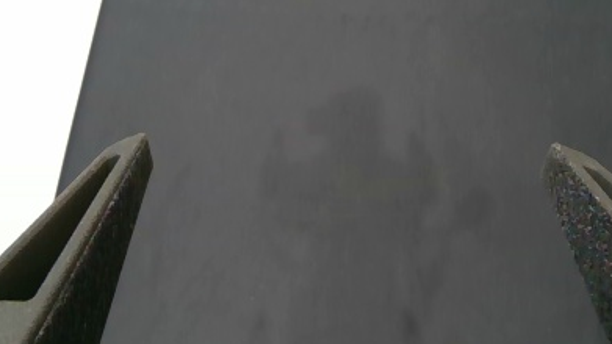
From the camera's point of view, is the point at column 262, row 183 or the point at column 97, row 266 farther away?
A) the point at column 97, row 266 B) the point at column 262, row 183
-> B)
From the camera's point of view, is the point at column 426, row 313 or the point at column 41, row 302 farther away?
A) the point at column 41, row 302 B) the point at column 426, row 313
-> B)
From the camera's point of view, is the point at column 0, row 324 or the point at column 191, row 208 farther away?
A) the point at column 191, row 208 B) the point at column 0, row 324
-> A)
